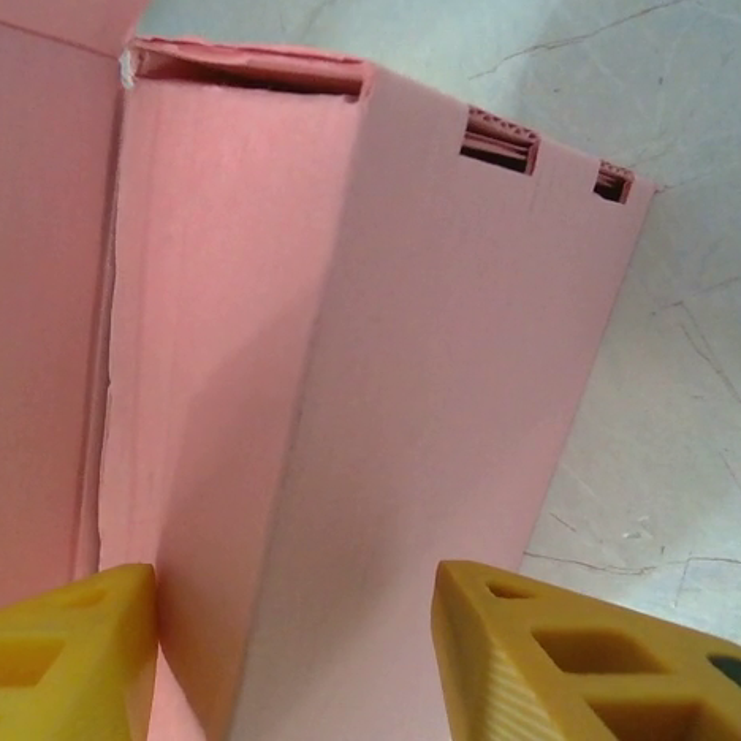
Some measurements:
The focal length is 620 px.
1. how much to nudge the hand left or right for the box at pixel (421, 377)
Right by 1.6 centimeters
